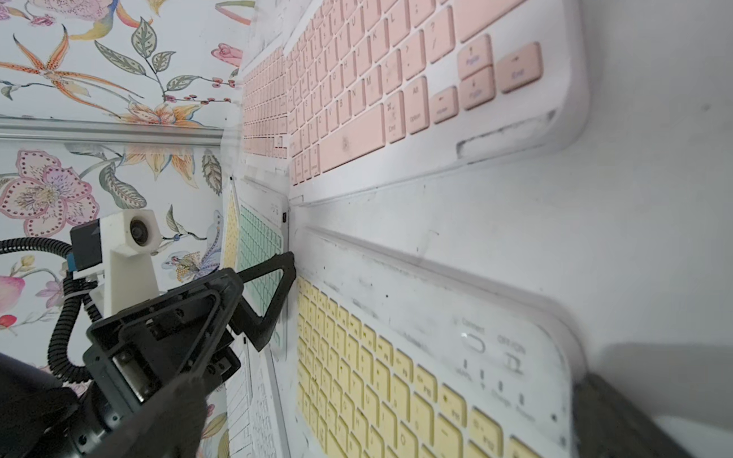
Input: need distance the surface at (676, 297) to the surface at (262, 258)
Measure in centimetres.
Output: About 40.6 centimetres.
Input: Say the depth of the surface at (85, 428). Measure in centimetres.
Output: About 26.0 centimetres.
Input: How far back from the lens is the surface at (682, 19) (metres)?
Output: About 0.071 metres.
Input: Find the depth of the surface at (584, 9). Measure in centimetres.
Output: About 8.9 centimetres.
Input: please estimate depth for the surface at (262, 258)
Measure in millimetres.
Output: About 441 millimetres.
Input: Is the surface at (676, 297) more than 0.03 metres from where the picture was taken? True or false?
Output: True.
